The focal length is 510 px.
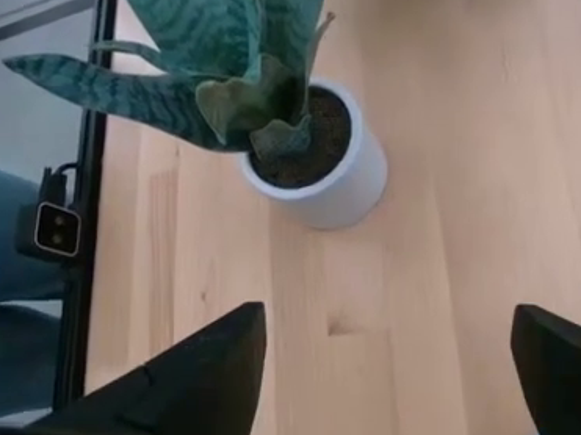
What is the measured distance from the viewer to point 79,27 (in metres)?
2.038

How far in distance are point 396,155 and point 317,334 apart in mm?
155

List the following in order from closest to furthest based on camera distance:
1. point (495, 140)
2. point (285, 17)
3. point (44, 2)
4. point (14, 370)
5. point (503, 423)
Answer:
point (285, 17) → point (503, 423) → point (495, 140) → point (14, 370) → point (44, 2)

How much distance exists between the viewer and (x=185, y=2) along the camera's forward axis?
29.7 cm

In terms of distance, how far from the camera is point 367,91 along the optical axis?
436 millimetres

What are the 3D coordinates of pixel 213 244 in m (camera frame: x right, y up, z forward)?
(-0.065, -0.024, 0.453)

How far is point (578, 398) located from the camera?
0.248 ft

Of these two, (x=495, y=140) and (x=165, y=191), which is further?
(x=165, y=191)

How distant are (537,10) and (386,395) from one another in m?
0.323

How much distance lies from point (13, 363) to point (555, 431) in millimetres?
855

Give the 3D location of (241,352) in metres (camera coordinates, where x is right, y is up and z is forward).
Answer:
(-0.008, -0.023, 0.088)

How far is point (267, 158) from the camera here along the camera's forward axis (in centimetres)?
35.5

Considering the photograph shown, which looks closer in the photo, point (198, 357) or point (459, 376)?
point (198, 357)

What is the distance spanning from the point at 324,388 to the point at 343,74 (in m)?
0.266

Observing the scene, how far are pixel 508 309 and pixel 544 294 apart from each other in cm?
2.6

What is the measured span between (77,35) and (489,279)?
205.6cm

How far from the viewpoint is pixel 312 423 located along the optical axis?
1.209 ft

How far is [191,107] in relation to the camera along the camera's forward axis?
1.020ft

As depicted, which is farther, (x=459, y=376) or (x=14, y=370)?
(x=14, y=370)

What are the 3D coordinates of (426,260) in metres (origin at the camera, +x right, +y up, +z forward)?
(0.102, -0.032, 0.370)

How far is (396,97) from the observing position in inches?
16.64

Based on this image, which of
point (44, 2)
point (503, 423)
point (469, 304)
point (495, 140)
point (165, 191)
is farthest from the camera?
point (44, 2)

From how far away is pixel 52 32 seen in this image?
209.9 cm
